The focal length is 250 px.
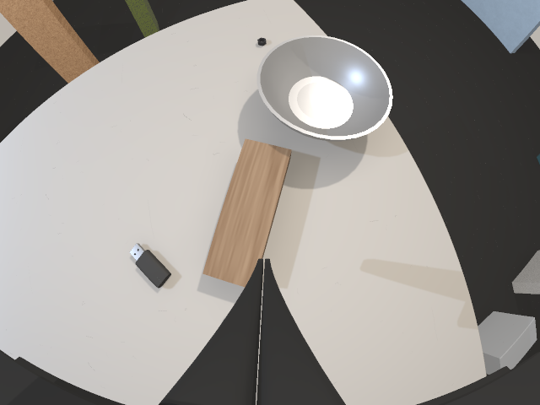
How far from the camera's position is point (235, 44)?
25.9 centimetres

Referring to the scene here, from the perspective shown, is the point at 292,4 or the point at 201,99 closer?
the point at 201,99

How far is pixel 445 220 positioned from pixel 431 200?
1161 mm

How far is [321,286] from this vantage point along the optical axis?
199 millimetres

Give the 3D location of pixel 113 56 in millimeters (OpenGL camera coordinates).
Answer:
(-223, 209, -267)

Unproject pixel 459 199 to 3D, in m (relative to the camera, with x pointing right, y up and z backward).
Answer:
(1.045, 0.016, -1.112)

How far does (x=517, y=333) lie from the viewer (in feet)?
2.136

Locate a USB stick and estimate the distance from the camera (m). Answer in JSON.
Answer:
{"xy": [150, 266], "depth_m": 0.196}

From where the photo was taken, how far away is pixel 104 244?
21.0 cm

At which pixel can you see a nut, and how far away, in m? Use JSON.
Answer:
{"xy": [261, 43], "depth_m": 0.253}

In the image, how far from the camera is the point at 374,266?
20.1 centimetres

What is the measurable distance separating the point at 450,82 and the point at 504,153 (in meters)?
0.625

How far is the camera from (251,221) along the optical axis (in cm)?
19.2

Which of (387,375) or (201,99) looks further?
(201,99)

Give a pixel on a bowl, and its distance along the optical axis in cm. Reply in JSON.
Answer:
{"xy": [325, 88], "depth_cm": 23.7}

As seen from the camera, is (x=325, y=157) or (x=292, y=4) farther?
(x=292, y=4)

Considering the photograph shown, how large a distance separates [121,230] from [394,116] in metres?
1.406

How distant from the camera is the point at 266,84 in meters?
0.213

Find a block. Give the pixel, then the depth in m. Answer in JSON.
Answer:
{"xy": [247, 212], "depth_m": 0.193}

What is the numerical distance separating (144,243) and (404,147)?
0.269 metres

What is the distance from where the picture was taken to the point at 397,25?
1413 millimetres
